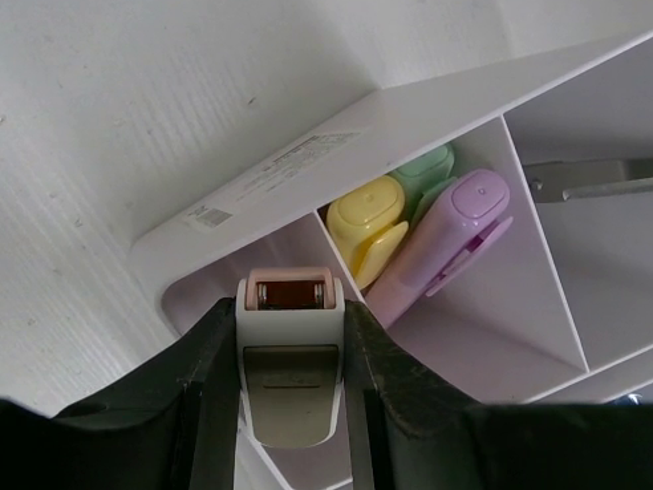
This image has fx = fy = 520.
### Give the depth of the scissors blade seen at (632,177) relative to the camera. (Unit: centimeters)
15.9 centimeters

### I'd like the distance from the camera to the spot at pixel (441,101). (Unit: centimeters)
16.7 centimeters

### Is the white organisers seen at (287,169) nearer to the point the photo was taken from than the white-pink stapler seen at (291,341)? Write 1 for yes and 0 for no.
0

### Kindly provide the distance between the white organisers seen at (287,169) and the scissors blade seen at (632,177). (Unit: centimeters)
11.1 centimeters

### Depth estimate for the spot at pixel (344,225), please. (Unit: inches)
5.5 inches

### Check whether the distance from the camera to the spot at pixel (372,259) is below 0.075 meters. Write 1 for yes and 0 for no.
0

